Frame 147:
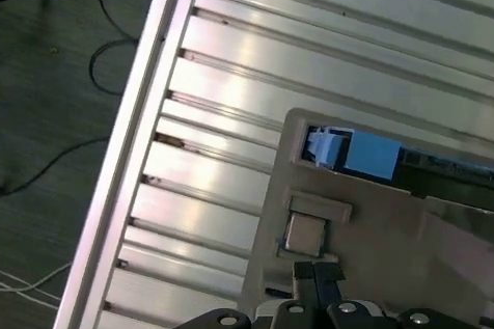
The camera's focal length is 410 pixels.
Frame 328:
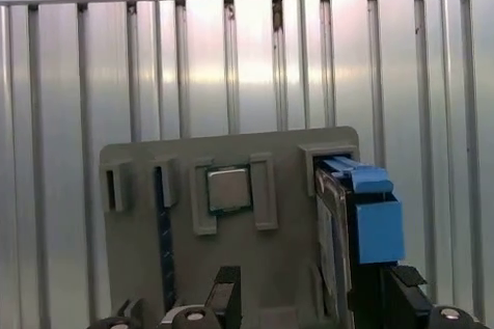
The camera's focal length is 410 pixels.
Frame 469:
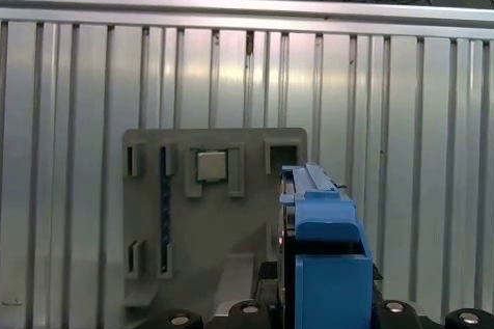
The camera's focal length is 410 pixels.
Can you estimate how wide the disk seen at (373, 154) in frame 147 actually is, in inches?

It's about 1 in across.

